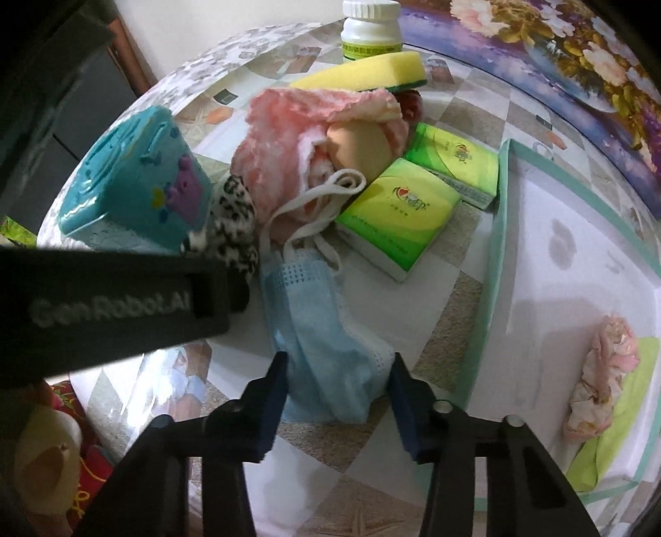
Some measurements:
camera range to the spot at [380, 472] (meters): 0.109
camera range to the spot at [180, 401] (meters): 0.125
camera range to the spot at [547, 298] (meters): 0.124
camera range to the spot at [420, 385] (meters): 0.090
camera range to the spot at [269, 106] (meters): 0.106
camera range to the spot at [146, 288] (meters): 0.037
